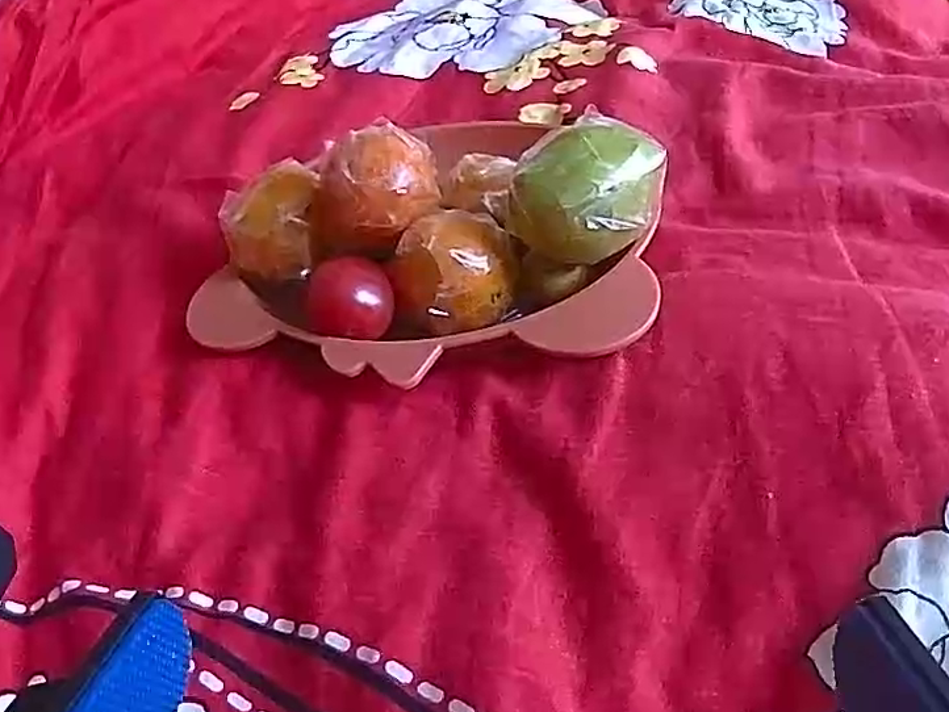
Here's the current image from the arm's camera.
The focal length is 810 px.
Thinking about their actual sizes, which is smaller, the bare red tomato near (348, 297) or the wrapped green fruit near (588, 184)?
The bare red tomato.
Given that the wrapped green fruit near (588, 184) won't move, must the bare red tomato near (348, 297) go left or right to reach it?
Right.
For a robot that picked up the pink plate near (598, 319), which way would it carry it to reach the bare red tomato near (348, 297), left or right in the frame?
Left.
